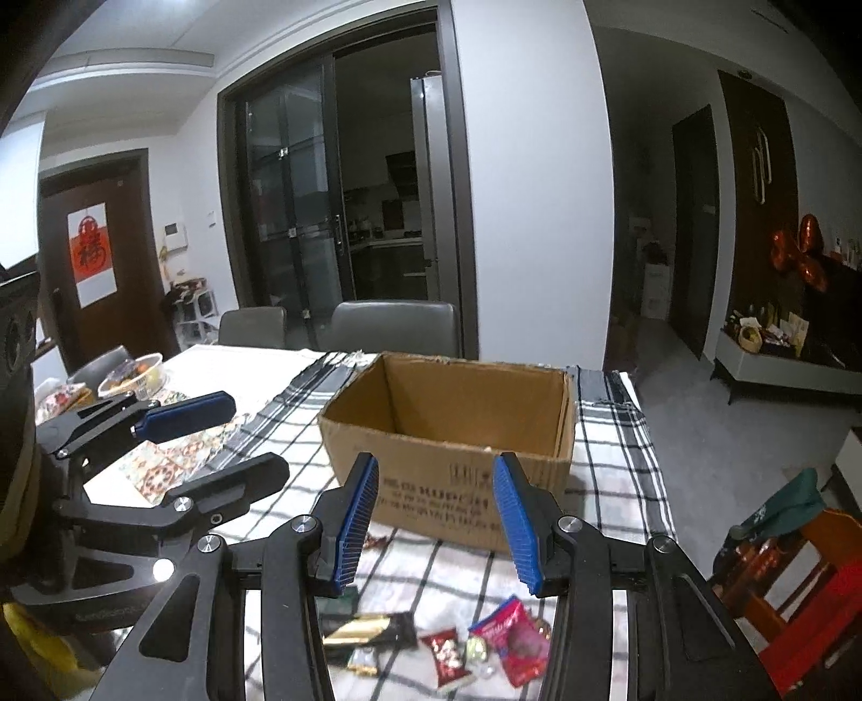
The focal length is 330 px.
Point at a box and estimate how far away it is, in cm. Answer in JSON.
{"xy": [453, 432], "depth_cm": 43.5}
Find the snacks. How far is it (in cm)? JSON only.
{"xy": [481, 650], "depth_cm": 20.9}
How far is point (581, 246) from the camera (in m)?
1.198
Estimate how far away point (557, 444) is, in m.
0.363
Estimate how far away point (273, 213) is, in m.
1.665
